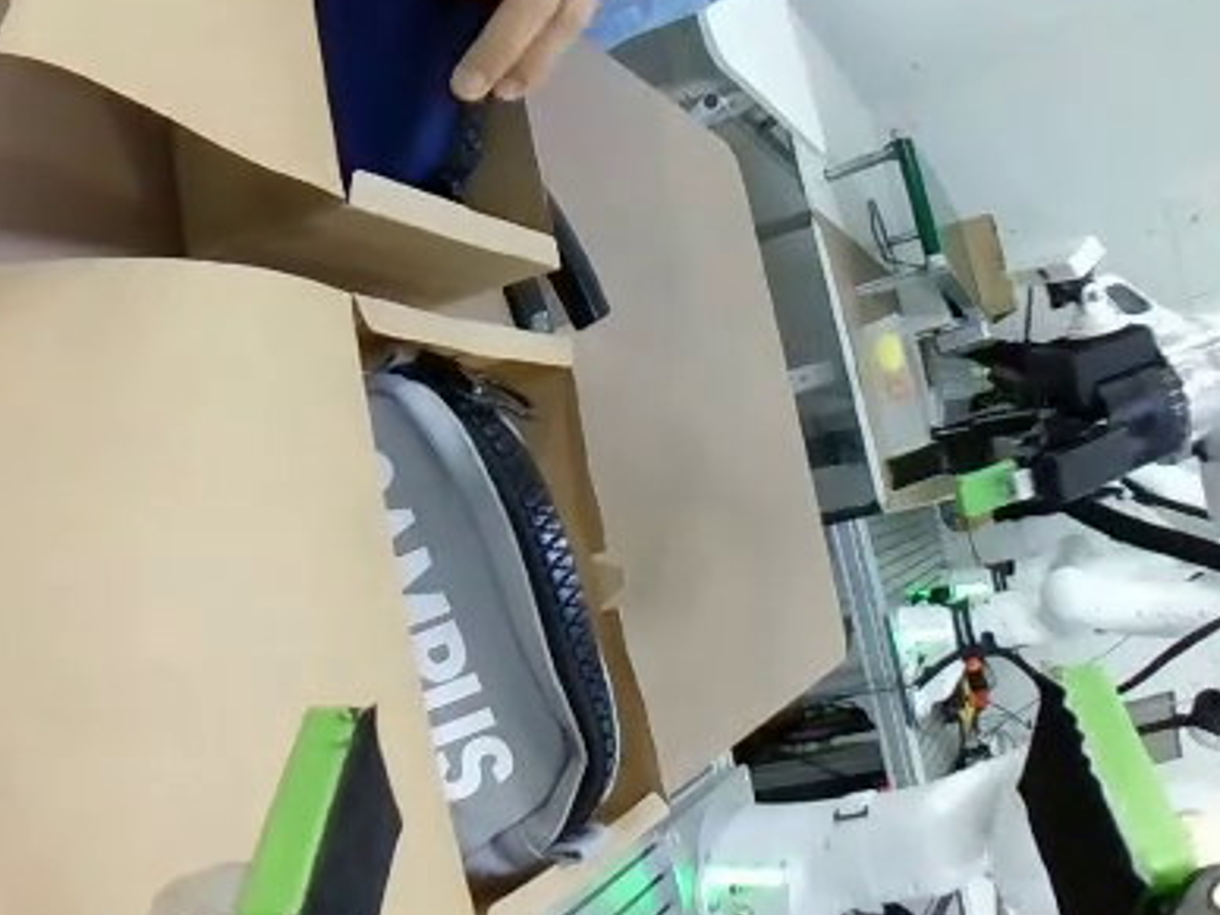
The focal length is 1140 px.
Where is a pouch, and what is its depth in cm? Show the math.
Position in the image: (473, 661)
Edges: (447, 363), (553, 858)
Size in pixels = √((553 - 447)² + (858 - 363)²) = 506 px
Real size ≈ 20.6 cm
Distance = focal length × real size / size in pixels = 1140 × 20.6 / 506 = 46.4 cm
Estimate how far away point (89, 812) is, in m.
0.250
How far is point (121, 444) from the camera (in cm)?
29.4
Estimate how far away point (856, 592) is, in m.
2.081
